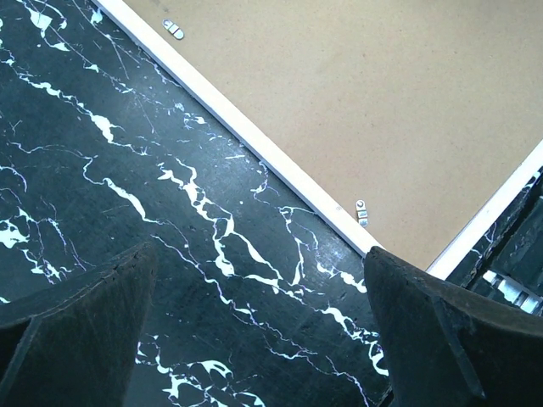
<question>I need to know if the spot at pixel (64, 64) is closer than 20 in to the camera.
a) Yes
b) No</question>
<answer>a</answer>
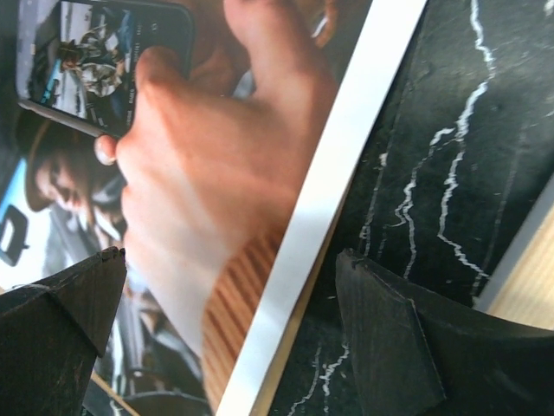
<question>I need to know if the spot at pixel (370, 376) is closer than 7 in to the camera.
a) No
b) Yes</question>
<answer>b</answer>
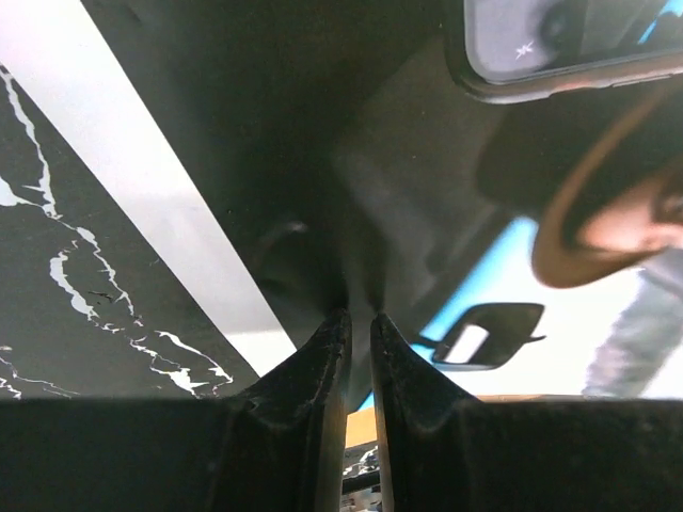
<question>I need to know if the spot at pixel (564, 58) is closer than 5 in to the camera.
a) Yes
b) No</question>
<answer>a</answer>
